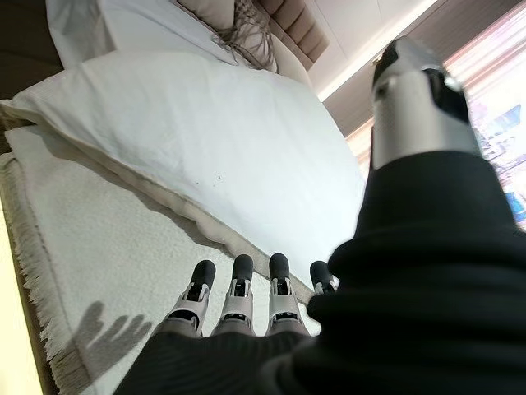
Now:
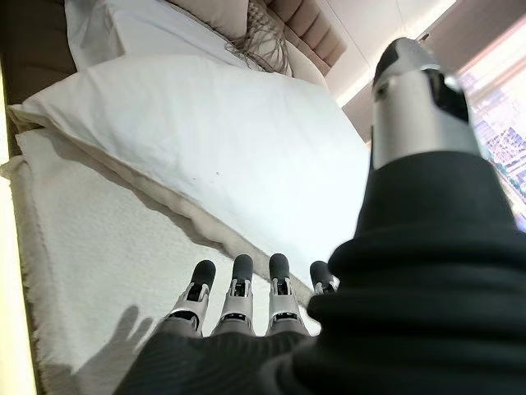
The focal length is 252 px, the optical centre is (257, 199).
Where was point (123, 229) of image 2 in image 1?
[125, 230]
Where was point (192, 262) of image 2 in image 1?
[193, 262]
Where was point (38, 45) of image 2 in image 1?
[18, 31]
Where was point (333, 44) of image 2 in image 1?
[316, 39]
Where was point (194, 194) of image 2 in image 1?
[196, 197]
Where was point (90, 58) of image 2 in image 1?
[75, 47]
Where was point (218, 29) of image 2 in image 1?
[204, 18]
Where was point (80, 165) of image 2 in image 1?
[76, 165]
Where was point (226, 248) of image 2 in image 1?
[227, 248]
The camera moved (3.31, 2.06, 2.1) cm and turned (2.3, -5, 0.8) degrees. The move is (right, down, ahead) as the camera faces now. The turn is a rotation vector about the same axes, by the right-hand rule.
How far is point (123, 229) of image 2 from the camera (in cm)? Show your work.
Same point in image 1: (125, 230)
Lens distortion: small
Corrected for the turn = (125, 230) rotated by (-2.3, 5, -0.8) degrees = (152, 241)
Shift in x = 152 - 123 = 29 px
Pixels from centre = 152 - 257 = -105 px
Depth = (focal length × move right - pixels from centre × move ahead) / shift = (252 × 3.31 - (-105) × 2.1) / 29 = (834.12 - (-220.5)) / 29 = 1054.62 / 29 = 36.4 cm
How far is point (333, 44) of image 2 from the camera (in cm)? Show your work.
Same point in image 1: (316, 39)
Lens distortion: small
Corrected for the turn = (316, 39) rotated by (-2.3, 5, -0.8) degrees = (336, 48)
Shift in y = 48 - 44 = 4 px, too small to triangulate
Estimated depth ≈ 183.7 cm
